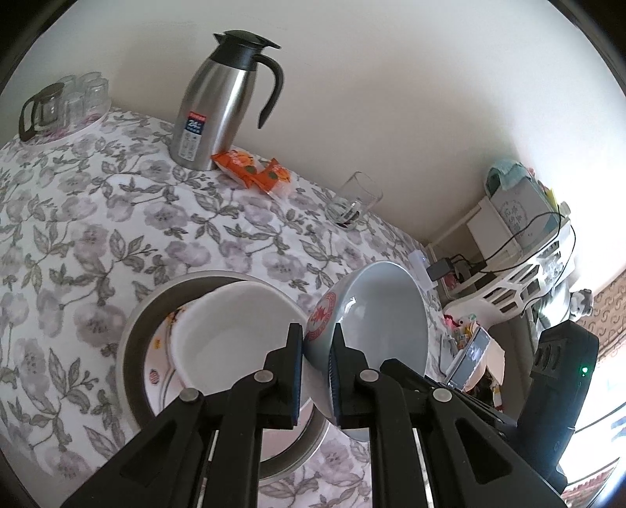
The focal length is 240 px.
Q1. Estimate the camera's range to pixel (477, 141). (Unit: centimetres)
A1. 47.9

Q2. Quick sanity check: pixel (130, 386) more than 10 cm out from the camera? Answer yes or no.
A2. yes

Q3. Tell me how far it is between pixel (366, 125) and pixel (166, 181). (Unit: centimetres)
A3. 45.4

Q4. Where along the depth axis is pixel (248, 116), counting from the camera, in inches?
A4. 18.3

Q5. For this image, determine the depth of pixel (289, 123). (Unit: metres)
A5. 0.490

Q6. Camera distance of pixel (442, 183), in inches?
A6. 23.8

